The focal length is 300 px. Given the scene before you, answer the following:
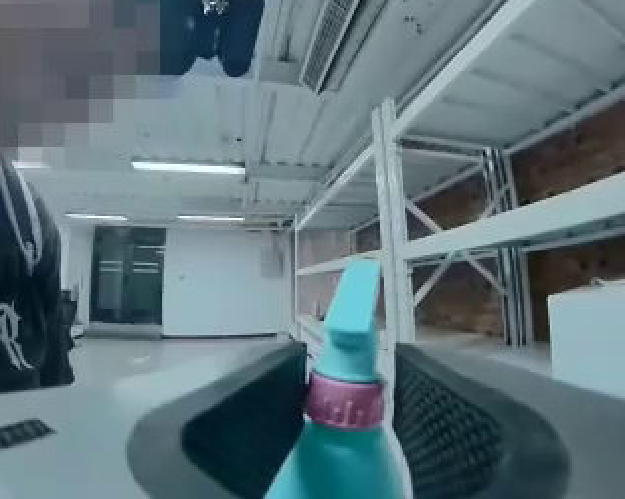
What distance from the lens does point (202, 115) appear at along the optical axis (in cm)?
277.5

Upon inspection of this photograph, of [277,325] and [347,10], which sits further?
[277,325]

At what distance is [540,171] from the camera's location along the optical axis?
1018 millimetres

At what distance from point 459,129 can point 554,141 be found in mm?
428

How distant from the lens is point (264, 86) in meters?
2.019

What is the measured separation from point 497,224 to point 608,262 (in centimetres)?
68.7

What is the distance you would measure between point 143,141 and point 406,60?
3166 millimetres

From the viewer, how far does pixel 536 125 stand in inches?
36.44

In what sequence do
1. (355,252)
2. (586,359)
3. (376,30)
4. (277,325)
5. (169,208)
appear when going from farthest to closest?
(277,325), (169,208), (355,252), (376,30), (586,359)

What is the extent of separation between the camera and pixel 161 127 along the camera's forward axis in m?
2.974

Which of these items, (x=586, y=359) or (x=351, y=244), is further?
(x=351, y=244)

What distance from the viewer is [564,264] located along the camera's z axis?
0.940m

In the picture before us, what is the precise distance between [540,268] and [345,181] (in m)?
1.013

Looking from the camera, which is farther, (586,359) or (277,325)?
(277,325)

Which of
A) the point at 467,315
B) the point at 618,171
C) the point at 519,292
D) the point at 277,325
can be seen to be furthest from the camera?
the point at 277,325

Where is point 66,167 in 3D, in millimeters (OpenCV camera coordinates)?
(-3686, -1079, 3707)

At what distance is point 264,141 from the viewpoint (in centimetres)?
342.6

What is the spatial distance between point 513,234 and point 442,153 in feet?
2.745

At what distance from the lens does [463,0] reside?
1016mm

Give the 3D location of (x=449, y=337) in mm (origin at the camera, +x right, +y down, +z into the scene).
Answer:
(710, 480, 1468)

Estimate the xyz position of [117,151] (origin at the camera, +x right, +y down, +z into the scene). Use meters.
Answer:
(-2.590, -1.201, 3.467)

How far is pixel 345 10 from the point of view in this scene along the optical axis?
122.1cm

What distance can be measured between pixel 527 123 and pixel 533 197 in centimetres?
33.1
